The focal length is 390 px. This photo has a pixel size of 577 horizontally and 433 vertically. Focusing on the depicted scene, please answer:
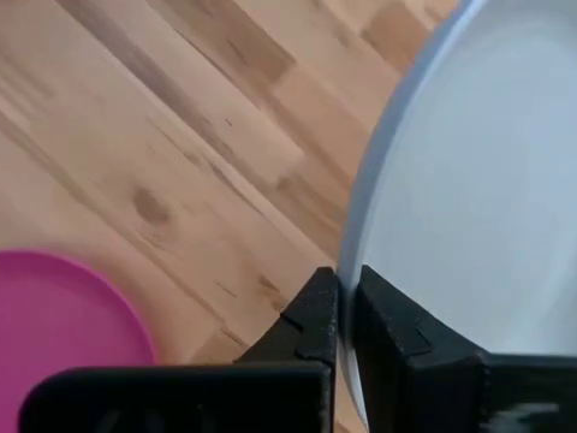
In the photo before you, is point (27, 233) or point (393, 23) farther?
point (27, 233)

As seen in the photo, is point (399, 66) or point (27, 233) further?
point (27, 233)

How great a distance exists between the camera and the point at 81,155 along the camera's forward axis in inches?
11.66

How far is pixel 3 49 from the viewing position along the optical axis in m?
0.29

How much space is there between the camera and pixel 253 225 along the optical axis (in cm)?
29.2

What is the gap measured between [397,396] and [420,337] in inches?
0.41

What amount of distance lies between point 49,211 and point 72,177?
0.103ft

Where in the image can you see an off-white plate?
(516, 181)

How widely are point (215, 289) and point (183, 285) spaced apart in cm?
2.5

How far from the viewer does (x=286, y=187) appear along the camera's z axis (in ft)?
0.95

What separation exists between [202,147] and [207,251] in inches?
3.06

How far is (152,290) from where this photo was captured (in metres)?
0.30

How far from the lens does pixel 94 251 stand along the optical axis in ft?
0.99

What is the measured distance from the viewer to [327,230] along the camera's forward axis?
0.29 metres

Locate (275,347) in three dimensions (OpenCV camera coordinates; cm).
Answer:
(-0.2, 2.1, 6.3)

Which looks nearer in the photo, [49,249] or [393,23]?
[393,23]

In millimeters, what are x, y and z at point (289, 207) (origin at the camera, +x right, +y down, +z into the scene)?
(1, -7, 290)

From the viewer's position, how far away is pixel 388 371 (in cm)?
6.8
